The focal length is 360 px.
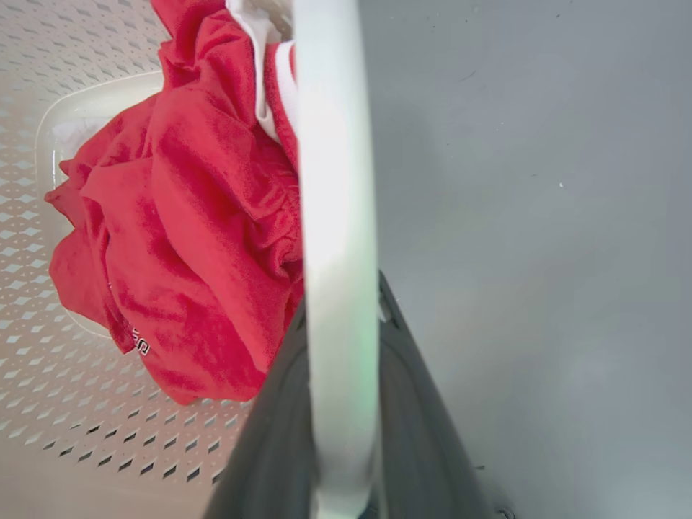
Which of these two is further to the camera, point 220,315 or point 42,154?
point 42,154

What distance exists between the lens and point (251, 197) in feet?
0.475

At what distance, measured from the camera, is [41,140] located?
27.4 cm

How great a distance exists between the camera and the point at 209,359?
175 millimetres

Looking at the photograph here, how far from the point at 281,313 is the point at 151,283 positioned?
0.069m

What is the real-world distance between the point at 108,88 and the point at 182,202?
7.62 inches

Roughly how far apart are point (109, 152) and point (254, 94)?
0.321ft

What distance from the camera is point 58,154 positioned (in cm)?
28.0

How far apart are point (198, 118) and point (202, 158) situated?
16 millimetres

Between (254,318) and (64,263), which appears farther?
(64,263)

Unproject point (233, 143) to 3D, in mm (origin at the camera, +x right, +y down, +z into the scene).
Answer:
(-46, -47, 144)

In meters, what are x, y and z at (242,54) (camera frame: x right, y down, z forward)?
(-0.045, -0.089, 0.151)

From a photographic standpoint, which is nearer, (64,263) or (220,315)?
(220,315)

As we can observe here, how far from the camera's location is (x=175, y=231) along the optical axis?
15.0 centimetres

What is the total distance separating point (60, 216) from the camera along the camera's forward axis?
11.33 inches

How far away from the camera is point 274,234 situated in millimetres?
151

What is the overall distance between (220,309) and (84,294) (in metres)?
0.127

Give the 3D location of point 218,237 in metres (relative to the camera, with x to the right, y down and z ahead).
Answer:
(-0.051, -0.009, 0.141)

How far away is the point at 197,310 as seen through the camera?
0.563 feet

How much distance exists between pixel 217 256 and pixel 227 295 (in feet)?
0.055

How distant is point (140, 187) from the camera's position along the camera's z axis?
16.7 cm
